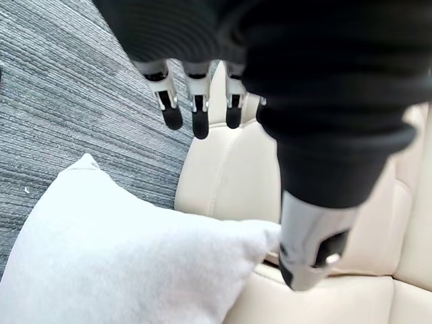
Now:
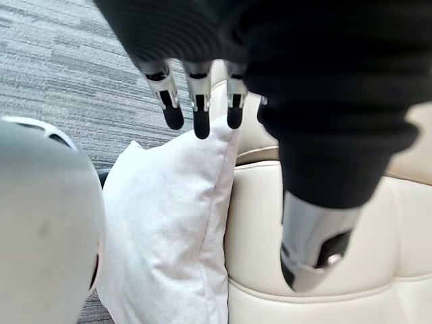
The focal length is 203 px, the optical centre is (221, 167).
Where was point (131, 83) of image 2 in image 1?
[108, 73]
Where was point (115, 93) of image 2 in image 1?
[79, 80]
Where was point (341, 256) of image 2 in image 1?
on the gripper
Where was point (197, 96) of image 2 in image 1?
on the gripper
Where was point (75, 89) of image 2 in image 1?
[17, 56]
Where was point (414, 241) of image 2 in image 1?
out of view
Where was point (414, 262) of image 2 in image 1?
out of view
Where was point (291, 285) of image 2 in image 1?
on the gripper
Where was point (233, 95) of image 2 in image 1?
on the gripper
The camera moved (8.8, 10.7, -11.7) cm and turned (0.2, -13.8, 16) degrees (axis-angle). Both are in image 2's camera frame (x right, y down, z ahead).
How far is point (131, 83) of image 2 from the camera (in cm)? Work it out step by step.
In image 1: (108, 73)
Lens distortion: small
Corrected for the turn = (108, 73) rotated by (-0.2, 13.8, -16) degrees = (147, 108)
Parallax in y = 108 - 83 = 25 px
Pixels from centre = 108 - 167 = -59 px
Depth = (focal length * move down - pixels from centre * move ahead) / parallax = (203 * 10.7 - (-59) * (-11.7)) / 25 = (2172.1 - 690.3) / 25 = 1481.8 / 25 = 59.3 cm
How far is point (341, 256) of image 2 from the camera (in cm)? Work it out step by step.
In image 1: it moves with the camera, so can't triangulate
Depth: about 7.5 cm
